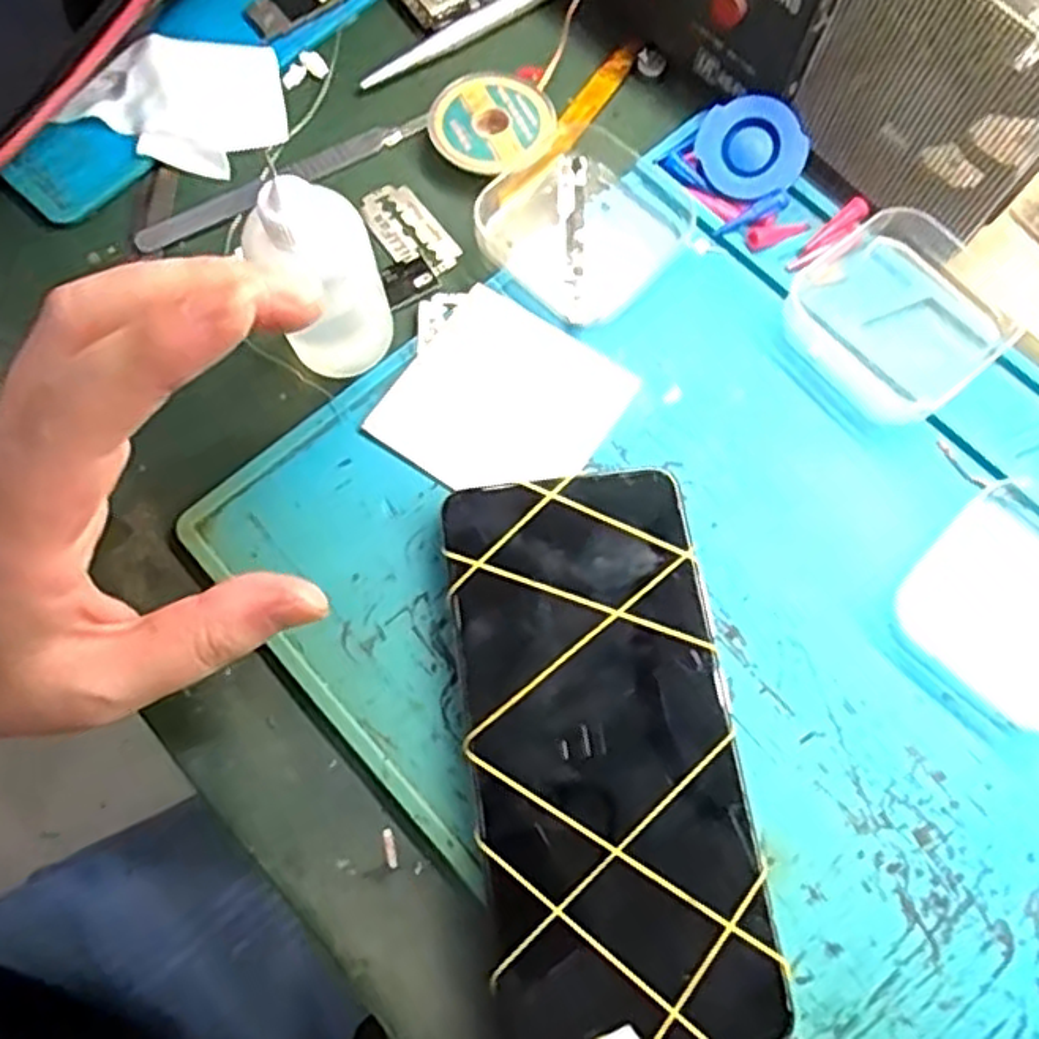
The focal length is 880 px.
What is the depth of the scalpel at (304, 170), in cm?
32.3
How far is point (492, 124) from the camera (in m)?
0.32
